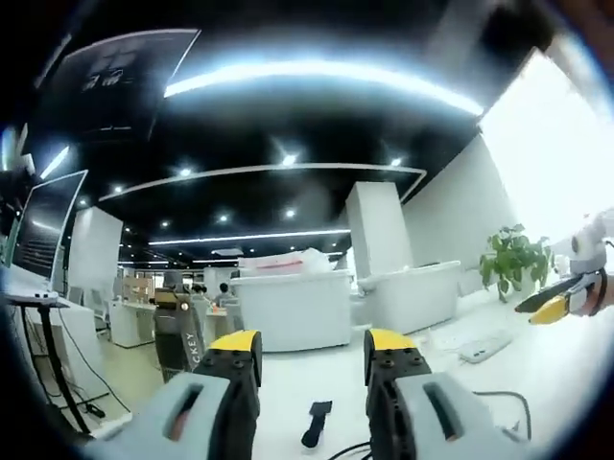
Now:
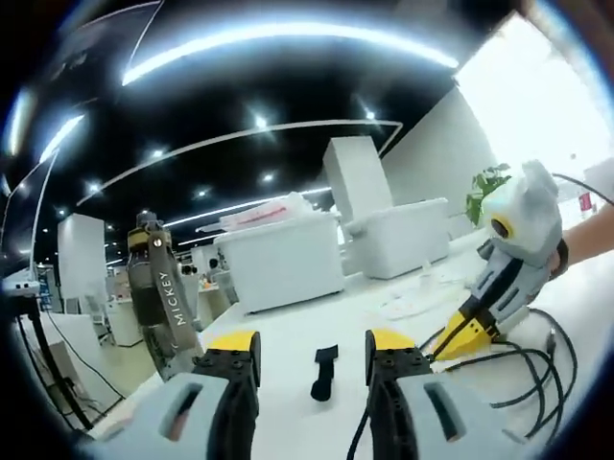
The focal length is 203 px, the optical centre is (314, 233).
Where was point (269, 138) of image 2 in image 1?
[294, 175]
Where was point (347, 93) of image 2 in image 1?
[374, 138]
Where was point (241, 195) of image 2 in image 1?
[262, 225]
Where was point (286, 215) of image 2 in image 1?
[301, 268]
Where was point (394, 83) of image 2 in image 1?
[420, 130]
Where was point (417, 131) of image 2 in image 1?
[440, 180]
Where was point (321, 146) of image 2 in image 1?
[345, 188]
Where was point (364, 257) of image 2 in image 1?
[373, 313]
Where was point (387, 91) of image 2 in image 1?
[411, 137]
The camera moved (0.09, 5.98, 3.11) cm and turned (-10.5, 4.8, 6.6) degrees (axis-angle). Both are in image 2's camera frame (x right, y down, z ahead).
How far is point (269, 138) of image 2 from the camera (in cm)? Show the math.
In image 1: (294, 175)
Lens distortion: too large to triangulate
Estimated depth ≈ 309.2 cm
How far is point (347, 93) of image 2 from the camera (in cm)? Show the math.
In image 1: (374, 138)
Lens distortion: too large to triangulate
Estimated depth ≈ 232.4 cm
